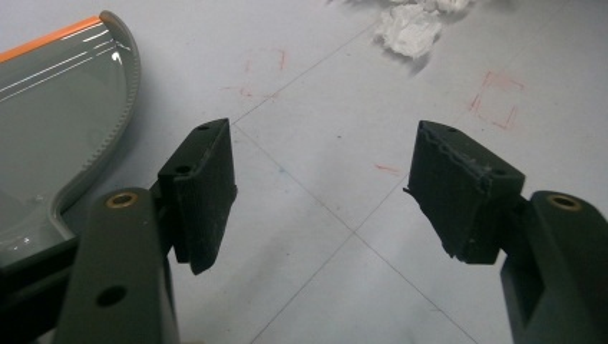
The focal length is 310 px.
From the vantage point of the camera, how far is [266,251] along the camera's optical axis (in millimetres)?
148

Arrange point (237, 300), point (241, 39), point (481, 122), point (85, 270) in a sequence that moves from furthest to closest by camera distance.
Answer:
point (241, 39) → point (481, 122) → point (237, 300) → point (85, 270)

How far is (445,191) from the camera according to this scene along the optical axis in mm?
92

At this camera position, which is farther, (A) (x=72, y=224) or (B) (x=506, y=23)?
(B) (x=506, y=23)

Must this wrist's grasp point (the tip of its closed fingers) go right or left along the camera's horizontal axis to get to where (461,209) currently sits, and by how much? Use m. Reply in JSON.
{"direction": "right", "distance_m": 0.038}

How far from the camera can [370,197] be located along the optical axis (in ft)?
0.537

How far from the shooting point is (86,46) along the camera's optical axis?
20.6cm

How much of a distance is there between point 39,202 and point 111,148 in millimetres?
56

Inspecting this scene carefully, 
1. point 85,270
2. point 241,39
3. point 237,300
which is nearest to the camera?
point 85,270

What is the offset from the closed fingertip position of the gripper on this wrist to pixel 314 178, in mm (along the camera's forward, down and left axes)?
(60, 8, -1)

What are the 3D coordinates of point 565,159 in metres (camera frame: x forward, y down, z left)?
(0.179, -0.007, -0.152)

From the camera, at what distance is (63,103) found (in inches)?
7.27

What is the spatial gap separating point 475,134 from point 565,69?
0.098 metres

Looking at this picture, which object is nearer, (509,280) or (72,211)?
(509,280)

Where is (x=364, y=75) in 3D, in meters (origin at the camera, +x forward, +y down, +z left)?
(0.206, -0.064, -0.040)

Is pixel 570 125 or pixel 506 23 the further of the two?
pixel 506 23

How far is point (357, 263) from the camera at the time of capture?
0.147 meters

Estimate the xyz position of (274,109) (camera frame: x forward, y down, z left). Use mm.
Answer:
(190, -38, 18)

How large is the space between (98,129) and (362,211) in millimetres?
155

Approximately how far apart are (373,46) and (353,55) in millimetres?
18

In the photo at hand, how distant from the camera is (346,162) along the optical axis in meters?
0.173

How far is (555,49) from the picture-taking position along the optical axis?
0.733 ft

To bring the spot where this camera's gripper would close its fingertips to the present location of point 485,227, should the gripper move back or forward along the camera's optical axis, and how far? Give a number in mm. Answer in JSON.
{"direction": "back", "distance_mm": 27}

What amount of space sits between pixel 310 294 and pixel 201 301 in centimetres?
4.8

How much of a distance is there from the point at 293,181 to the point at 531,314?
118 mm

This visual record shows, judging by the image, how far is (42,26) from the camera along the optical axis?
217mm

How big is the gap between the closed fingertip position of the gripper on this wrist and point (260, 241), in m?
0.062
